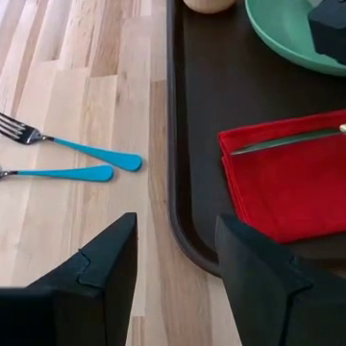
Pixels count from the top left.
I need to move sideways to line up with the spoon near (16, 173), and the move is 6.6 inches to the left.
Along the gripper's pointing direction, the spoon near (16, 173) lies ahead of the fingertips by 9.4 inches.
